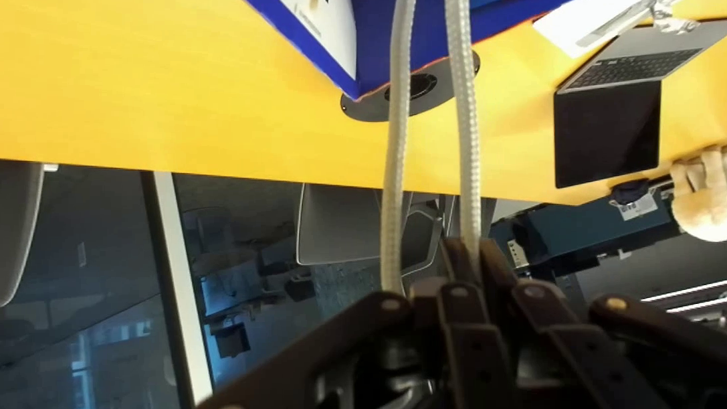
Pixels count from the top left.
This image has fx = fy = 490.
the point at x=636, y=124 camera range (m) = 1.06
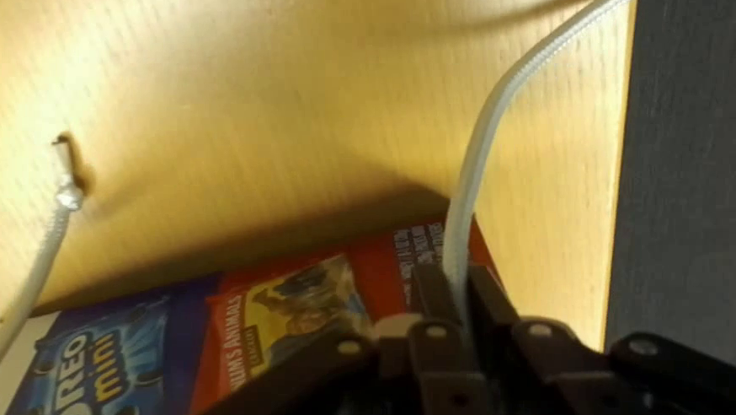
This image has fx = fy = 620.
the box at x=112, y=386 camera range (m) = 0.23
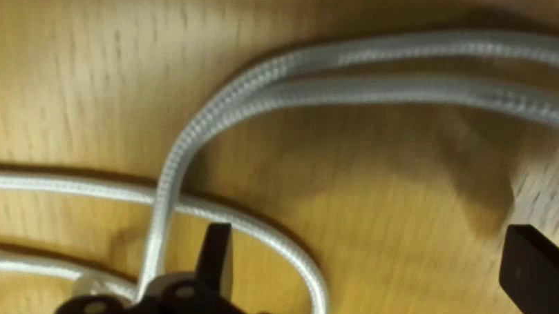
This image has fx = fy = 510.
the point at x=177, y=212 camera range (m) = 0.17
